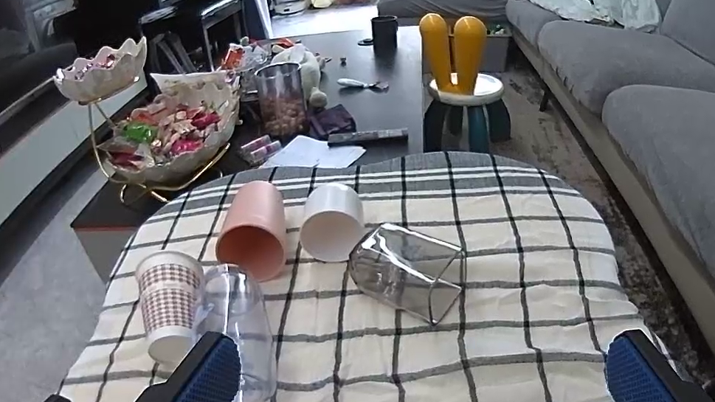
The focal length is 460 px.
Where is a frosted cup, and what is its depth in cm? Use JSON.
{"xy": [332, 223], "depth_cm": 44.8}
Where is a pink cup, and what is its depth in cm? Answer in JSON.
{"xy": [254, 223], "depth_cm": 42.0}
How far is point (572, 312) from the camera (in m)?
0.40
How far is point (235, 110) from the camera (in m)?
0.78
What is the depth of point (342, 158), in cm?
82.6
